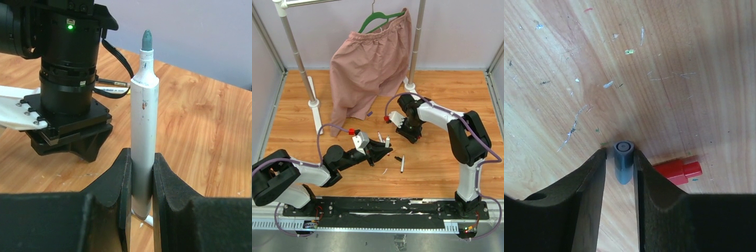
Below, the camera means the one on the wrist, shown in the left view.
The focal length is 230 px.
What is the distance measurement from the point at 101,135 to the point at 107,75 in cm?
27.9

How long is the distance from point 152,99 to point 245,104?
525mm

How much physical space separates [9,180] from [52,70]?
0.575 ft

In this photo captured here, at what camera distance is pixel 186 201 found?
0.069 m

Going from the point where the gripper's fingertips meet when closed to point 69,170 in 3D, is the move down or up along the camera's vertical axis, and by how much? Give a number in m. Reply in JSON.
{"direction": "down", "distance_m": 0.045}

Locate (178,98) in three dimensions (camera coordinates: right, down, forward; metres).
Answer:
(0.124, -0.066, 0.523)

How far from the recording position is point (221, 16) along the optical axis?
1.924ft

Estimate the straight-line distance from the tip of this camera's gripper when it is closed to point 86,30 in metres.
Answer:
0.135

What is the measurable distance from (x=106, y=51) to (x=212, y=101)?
0.334m

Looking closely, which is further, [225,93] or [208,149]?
[225,93]

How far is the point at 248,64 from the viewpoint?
62.4cm

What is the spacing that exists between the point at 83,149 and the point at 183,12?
0.517 meters

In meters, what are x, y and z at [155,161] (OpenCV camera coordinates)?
(0.015, 0.019, 0.117)

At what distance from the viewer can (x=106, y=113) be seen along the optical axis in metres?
0.286

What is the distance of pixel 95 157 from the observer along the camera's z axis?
347 millimetres

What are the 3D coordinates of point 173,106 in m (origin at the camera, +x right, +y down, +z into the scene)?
(0.104, -0.042, 0.492)

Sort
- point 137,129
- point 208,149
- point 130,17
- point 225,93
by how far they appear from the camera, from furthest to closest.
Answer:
point 130,17, point 225,93, point 208,149, point 137,129

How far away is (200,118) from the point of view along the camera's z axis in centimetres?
47.0

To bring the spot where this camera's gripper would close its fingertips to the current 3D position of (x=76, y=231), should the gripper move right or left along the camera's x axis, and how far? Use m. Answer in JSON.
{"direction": "left", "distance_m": 0.019}

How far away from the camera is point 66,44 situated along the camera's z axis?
214 mm

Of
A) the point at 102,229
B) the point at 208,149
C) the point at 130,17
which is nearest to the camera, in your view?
the point at 102,229

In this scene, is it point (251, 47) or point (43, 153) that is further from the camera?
point (251, 47)

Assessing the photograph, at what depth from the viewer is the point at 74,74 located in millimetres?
231

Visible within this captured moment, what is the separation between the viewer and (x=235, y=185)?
0.346m

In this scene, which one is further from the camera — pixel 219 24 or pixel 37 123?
pixel 219 24

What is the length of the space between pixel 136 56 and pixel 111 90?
0.218 m

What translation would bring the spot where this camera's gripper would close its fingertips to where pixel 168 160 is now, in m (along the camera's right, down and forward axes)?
(0.060, 0.037, 0.223)
